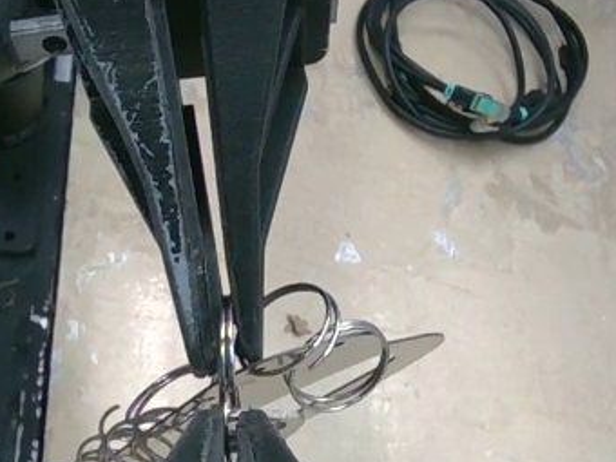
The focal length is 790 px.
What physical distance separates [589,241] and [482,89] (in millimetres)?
138

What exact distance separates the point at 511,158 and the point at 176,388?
0.990 feet

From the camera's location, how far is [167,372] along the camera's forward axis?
1.453 feet

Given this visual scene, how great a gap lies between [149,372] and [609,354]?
30.0 centimetres

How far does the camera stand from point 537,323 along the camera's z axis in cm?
52.5

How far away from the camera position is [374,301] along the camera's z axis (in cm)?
50.0

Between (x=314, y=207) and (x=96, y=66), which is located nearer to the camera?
(x=96, y=66)

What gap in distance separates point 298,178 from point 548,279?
0.18 m

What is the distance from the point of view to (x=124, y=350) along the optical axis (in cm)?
44.2

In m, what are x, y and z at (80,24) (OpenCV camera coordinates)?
(-0.039, -0.035, 0.133)

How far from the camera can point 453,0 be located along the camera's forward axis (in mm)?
650

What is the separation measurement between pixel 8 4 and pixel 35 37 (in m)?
0.02

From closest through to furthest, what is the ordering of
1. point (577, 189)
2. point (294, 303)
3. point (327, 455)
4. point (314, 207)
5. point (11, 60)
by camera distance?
point (11, 60) → point (327, 455) → point (294, 303) → point (314, 207) → point (577, 189)

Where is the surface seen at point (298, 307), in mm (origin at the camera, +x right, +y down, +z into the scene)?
(-7, 47, 483)

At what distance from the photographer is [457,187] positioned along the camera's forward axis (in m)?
0.56

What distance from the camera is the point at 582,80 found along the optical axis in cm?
61.8

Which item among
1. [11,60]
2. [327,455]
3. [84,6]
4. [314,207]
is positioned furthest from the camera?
[314,207]

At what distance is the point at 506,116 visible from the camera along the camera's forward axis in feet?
1.79

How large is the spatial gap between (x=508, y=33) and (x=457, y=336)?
26.9 centimetres

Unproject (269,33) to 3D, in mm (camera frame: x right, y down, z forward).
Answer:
(-7, -34, 138)

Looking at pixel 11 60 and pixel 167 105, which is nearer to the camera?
pixel 167 105

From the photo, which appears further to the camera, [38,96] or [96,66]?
[38,96]

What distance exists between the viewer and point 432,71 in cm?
60.6
